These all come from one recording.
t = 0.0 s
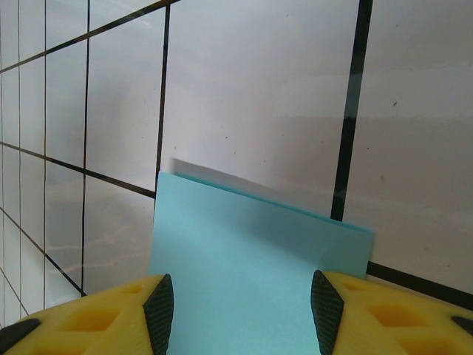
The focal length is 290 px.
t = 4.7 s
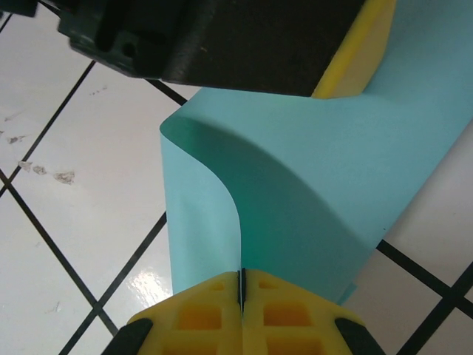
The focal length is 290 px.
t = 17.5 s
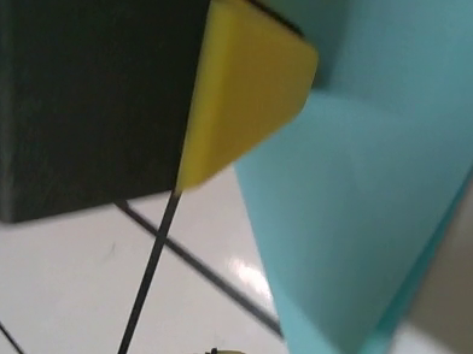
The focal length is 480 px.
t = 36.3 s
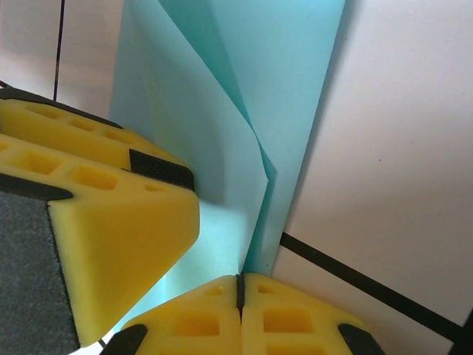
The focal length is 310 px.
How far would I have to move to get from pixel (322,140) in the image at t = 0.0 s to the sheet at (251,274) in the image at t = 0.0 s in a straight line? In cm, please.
5.8 cm.
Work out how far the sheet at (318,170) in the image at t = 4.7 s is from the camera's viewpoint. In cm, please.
10.7 cm.
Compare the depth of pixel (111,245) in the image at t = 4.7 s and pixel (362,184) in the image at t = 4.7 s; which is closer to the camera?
Pixel (362,184) in the image at t = 4.7 s.
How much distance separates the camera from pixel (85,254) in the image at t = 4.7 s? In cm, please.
14.3 cm.
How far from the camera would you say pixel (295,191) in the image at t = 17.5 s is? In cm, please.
12.4 cm.
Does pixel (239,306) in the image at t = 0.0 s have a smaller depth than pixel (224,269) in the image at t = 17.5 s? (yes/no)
Yes.
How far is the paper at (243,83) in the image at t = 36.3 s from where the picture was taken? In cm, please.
8.9 cm.
